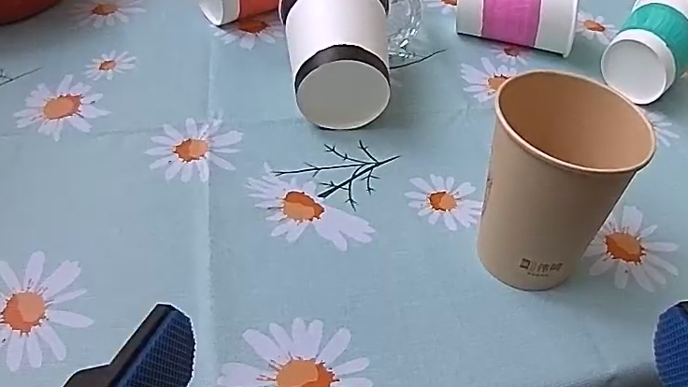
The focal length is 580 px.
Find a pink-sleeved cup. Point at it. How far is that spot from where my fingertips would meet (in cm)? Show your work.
Where the fingertips would meet: at (427, 300), depth ≈ 13.1 cm
Pink-sleeved cup: at (517, 8), depth ≈ 42.6 cm
Forward = object depth − fingertip depth = 42.6 − 13.1 = 29.5 cm
Right of the fingertips ≈ 6.8 cm
Down from the fingertips ≈ -14.2 cm
Straight-line distance = √(forward² + right² + down²) = √(29.5² + 6.8² + (-14.2)²) = 33.4 cm
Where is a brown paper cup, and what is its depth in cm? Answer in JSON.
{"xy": [559, 191], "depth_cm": 22.3}
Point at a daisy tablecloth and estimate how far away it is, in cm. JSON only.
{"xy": [127, 236], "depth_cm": 25.6}
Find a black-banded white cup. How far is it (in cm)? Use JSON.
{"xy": [335, 58], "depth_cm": 31.0}
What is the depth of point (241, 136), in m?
0.33
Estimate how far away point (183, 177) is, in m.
0.29
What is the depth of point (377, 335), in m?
0.24
